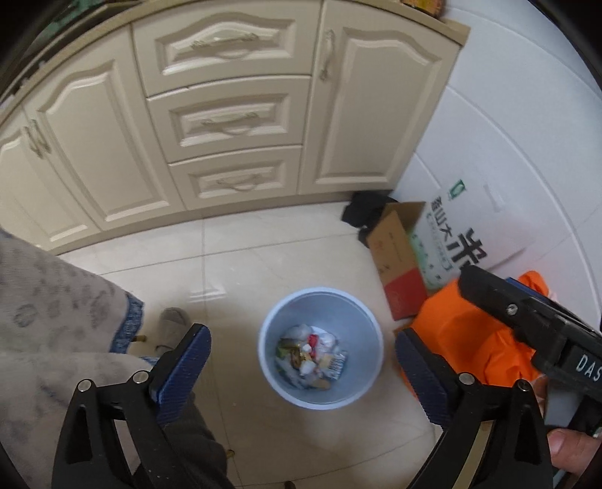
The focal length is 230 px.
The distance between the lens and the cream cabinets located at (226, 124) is 453 mm.
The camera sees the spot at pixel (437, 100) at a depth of 453 mm.
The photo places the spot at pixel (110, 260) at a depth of 651 mm.
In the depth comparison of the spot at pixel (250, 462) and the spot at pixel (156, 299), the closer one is the spot at pixel (250, 462).
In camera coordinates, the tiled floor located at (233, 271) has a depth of 710 mm.
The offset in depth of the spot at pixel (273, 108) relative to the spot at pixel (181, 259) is -252 mm.
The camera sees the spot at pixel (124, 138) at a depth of 383 mm.
